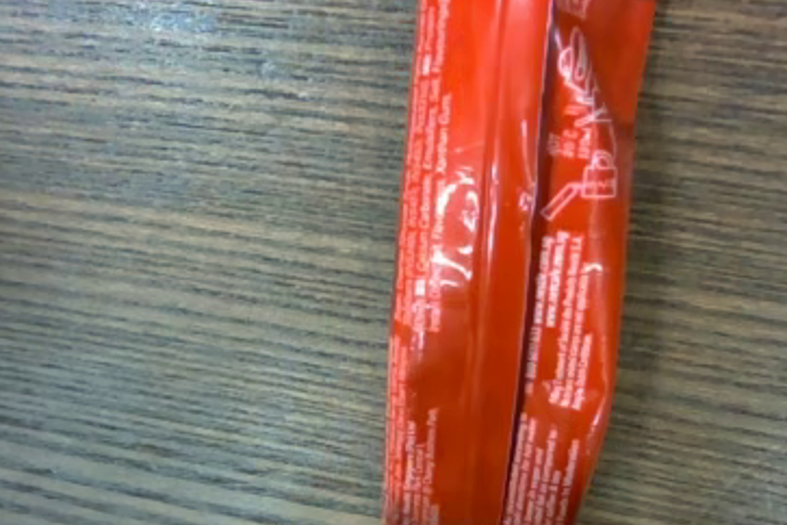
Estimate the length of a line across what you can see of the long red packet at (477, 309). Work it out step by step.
Physical size ~ 2.8 cm
Opposite edges: (394, 302), (617, 323)
Size in pixels = sqrt((617 - 394)**2 + (323 - 302)**2) = 224 px
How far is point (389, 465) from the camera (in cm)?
9.6
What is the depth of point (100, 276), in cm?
11.1
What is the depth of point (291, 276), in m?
0.10
